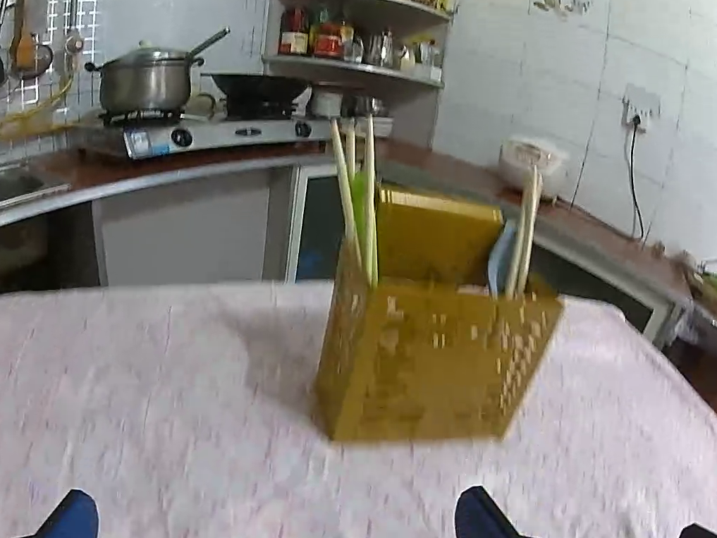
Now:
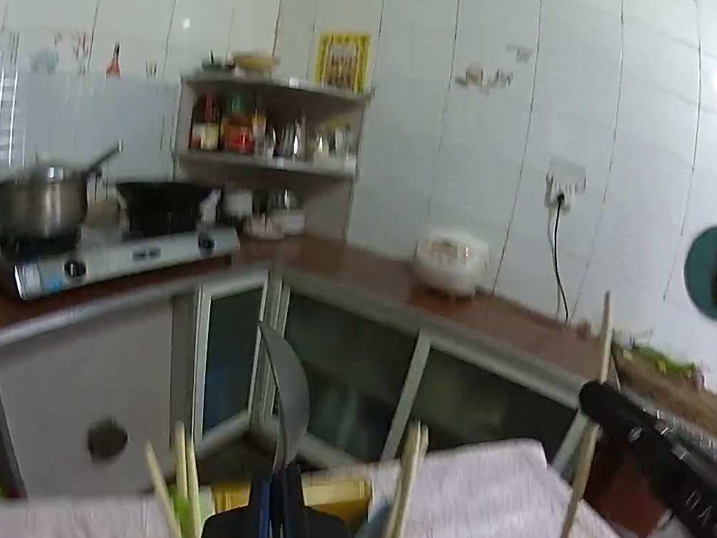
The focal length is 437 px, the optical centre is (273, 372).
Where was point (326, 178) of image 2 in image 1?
[414, 84]
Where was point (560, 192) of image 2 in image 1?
[636, 115]
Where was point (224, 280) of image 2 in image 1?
[320, 163]
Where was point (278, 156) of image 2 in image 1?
[367, 63]
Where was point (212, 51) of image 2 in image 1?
out of view
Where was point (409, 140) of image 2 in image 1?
[492, 57]
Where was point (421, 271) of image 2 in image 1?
[506, 172]
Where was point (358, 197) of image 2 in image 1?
[443, 109]
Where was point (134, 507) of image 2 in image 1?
[263, 286]
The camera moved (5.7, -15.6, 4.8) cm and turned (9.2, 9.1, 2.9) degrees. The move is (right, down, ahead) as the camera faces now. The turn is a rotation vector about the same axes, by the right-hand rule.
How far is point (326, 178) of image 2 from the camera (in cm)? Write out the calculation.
Match in image 1: (414, 84)
Lens distortion: too large to triangulate
Depth by eye ≈ 174.2 cm
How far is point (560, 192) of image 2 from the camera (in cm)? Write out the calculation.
Match in image 1: (636, 115)
Lens distortion: too large to triangulate
Depth by eye ≈ 119.7 cm
